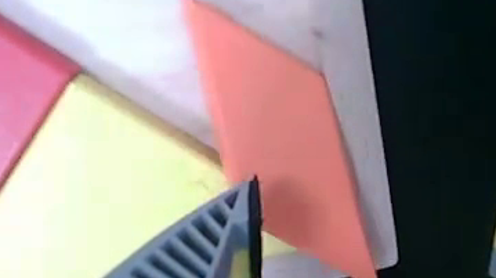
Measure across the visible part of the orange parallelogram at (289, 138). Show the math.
Real size ≈ 2.8 cm
Edges: (220, 156), (338, 126)
Size in pixels = √((338 − 220)² + (156 − 126)²) = 122 px
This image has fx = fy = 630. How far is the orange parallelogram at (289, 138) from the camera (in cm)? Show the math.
Distance = focal length × real size ÷ size in pixels = 630 × 2.8 ÷ 122 = 14.5 cm
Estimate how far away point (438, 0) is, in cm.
14.3
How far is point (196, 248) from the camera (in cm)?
10.6
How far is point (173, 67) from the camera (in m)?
0.14
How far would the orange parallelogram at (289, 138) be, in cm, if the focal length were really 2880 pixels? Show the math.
Distance = focal length × real size ÷ size in pixels = 2880 × 2.8 ÷ 122 = 66.1 cm
